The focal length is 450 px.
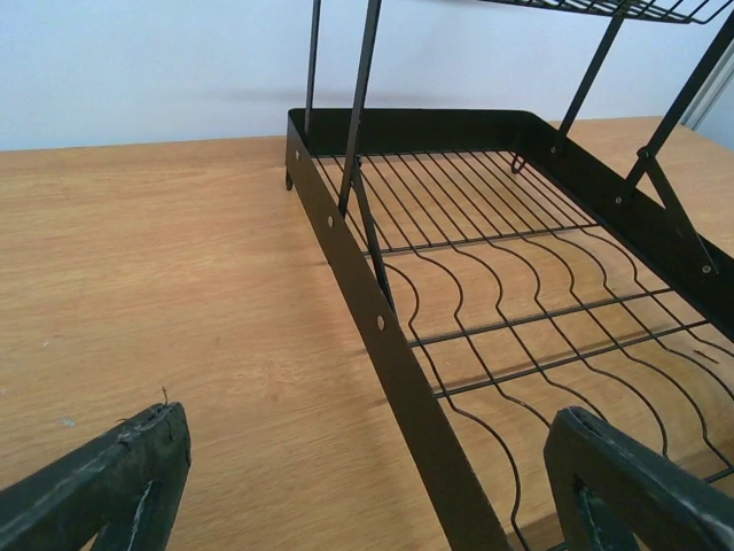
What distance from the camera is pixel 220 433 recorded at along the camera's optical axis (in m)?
0.245

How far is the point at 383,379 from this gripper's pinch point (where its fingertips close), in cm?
15.9

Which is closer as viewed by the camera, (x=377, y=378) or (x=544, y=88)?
(x=377, y=378)

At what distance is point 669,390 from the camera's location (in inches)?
12.18

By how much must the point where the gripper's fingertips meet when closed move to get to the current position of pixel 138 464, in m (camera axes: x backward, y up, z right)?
(0.019, 0.001, -0.039)

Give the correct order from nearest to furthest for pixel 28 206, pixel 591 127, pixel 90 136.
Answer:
pixel 28 206
pixel 90 136
pixel 591 127

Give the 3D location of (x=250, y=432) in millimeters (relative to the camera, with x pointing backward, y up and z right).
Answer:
(-248, -89, -63)

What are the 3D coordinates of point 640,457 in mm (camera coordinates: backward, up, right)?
(-68, -28, 42)

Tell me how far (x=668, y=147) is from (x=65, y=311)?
786mm

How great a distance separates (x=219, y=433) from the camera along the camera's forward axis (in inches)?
9.65

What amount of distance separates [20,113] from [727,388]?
60.9cm

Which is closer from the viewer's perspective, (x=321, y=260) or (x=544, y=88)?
(x=321, y=260)

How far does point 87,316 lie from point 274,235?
0.149 m

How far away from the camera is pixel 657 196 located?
21.19 inches

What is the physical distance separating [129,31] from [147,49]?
19 mm

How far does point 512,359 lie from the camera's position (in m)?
0.310

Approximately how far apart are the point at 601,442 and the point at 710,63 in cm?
36.8

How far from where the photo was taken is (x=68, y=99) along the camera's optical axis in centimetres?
40.2

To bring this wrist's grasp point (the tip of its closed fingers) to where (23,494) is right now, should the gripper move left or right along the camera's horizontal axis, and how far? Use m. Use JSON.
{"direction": "left", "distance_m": 0.045}

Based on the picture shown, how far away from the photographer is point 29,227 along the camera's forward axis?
1.115 ft

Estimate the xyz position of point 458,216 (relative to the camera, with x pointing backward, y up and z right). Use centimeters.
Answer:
(-43.0, 5.3, 9.1)

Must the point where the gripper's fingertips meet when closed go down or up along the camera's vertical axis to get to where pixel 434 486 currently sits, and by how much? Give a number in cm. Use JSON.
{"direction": "down", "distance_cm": 6.4}

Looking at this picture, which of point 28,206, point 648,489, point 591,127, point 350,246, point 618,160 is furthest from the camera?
point 591,127

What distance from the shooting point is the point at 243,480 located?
22.9 cm

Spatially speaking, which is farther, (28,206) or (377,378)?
(28,206)

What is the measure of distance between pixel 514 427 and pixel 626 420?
7.9cm

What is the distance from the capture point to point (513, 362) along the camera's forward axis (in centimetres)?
30.8
